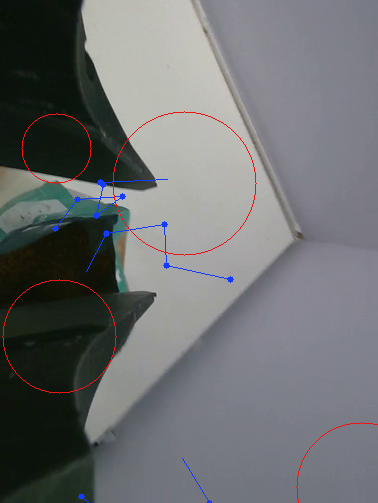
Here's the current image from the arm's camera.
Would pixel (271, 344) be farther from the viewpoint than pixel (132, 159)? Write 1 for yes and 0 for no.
1

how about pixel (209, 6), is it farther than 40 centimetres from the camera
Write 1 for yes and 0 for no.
1

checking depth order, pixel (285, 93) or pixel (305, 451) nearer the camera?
Pixel (305, 451)

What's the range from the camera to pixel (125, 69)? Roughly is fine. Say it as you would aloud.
Fifty-two centimetres

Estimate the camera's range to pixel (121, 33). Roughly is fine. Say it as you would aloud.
Fifty-one centimetres

